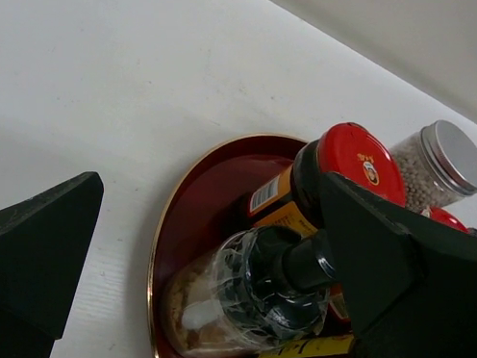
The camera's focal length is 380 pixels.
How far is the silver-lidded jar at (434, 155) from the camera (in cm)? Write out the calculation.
True size ~ 5.8 cm
Edge pixels: (423, 128), (453, 202)
Size in pixels = sqrt((453 - 423)**2 + (202 - 128)**2) = 80 px
Depth = focal length * true size / size in pixels = 380 * 5.8 / 80 = 27.6 cm
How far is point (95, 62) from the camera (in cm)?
34.3
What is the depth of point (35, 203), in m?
0.106
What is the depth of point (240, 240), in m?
0.199
